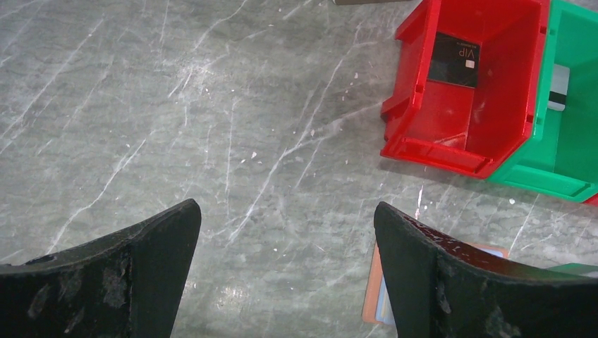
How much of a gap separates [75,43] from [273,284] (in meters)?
0.318

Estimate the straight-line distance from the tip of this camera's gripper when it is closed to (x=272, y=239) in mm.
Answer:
181

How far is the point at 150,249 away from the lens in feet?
0.323

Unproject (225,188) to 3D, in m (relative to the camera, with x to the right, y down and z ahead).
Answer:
(-0.076, 0.018, 0.316)

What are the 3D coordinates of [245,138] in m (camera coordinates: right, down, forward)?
(-0.056, -0.034, 0.321)

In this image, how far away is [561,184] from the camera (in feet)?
1.055

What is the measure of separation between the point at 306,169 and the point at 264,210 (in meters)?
0.062

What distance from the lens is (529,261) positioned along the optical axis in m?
0.360

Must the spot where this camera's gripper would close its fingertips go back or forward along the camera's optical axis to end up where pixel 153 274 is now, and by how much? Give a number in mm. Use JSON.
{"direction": "back", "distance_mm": 48}

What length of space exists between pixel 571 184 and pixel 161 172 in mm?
432

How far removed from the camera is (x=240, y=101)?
0.323 meters

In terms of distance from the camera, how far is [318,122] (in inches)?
13.12

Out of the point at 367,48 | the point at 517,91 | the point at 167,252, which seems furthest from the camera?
the point at 367,48

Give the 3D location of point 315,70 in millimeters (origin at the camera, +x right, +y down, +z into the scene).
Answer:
(19, -111, 336)

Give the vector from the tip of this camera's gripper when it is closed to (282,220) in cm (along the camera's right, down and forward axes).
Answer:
(-1.1, 3.5, 17.3)

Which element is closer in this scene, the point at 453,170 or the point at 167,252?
the point at 167,252

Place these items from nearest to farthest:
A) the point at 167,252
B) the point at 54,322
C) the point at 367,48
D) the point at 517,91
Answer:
1. the point at 54,322
2. the point at 167,252
3. the point at 517,91
4. the point at 367,48

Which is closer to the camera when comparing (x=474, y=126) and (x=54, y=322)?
(x=54, y=322)

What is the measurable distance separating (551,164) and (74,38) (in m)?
0.557

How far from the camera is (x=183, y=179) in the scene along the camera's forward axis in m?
0.311

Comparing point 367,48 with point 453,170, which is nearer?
point 453,170

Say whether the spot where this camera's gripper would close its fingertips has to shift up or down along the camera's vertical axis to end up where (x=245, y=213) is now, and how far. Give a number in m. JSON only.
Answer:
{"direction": "down", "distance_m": 0.026}

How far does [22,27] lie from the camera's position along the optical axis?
0.298 metres

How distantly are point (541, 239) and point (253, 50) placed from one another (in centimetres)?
40.5

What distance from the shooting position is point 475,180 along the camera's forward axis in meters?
0.356

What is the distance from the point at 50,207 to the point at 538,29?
1.637 feet

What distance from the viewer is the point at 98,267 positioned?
0.073m
